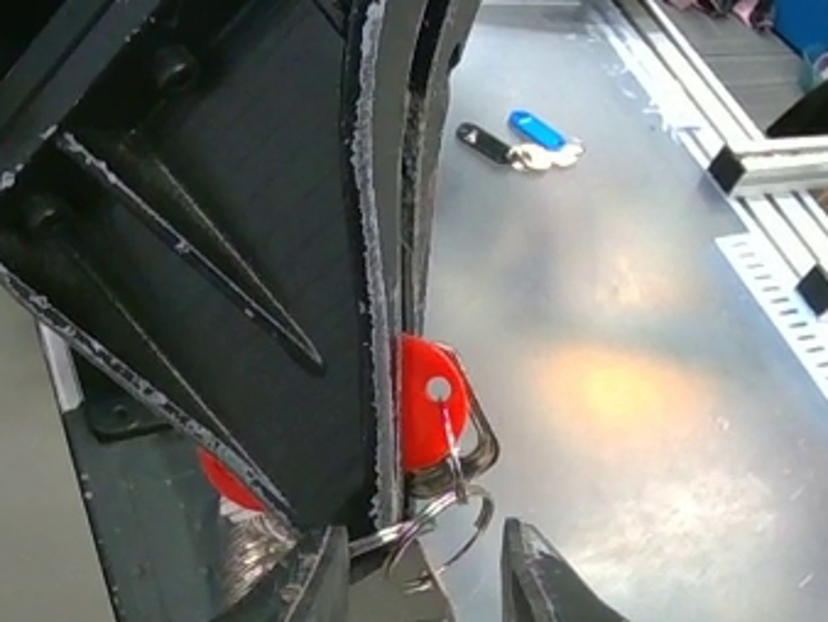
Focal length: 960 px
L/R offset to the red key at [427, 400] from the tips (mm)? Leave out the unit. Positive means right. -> 1
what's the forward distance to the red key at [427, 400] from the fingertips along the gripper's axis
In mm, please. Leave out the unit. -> 17
